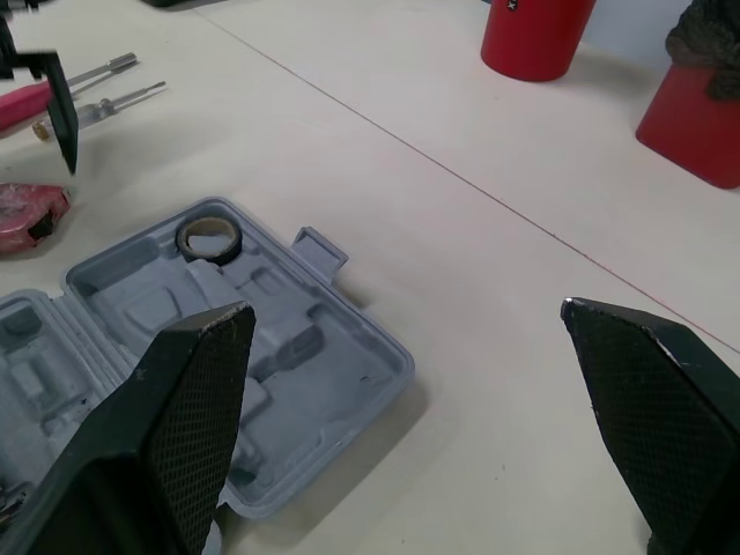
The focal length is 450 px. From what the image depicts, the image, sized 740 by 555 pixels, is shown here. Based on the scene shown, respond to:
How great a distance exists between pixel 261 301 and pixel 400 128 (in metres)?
0.247

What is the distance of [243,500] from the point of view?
7.99 inches

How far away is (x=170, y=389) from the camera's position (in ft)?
0.208

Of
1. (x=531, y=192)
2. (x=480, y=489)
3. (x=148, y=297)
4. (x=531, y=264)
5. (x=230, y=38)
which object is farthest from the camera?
(x=230, y=38)

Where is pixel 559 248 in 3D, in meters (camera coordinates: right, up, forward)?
(0.149, 0.023, 0.350)

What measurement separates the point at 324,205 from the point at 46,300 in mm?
196

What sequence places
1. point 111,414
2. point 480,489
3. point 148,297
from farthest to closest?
point 148,297, point 480,489, point 111,414

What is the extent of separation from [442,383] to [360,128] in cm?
27.6

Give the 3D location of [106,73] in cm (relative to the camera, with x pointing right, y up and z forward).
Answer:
(-27.6, 21.5, 47.4)

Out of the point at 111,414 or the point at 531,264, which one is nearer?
the point at 111,414

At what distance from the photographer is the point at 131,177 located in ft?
1.216

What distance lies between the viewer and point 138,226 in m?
0.337

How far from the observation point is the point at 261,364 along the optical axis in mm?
254

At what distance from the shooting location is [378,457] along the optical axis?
0.766 ft

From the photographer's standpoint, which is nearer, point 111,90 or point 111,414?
point 111,414

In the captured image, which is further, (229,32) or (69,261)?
(229,32)

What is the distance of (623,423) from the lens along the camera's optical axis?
0.078 m

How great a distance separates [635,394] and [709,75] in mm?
433

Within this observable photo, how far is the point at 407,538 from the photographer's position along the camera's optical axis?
8.32 inches

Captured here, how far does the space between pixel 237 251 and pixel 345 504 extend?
0.584 feet

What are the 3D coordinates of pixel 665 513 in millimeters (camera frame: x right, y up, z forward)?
(46, -36, 68)

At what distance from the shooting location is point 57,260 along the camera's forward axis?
0.311 metres

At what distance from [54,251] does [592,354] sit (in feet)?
1.153
